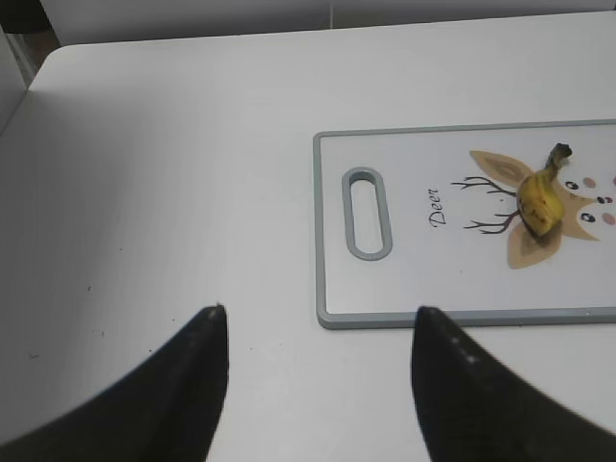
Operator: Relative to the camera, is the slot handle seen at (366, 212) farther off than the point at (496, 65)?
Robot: nope
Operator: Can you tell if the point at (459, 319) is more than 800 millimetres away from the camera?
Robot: nope
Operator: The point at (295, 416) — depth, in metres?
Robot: Roughly 0.331 metres.
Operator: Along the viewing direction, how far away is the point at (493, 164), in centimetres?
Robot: 47.3 centimetres or so.
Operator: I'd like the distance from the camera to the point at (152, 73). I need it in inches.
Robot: Roughly 23.9 inches from the viewpoint.
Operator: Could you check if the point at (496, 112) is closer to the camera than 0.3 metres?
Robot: nope
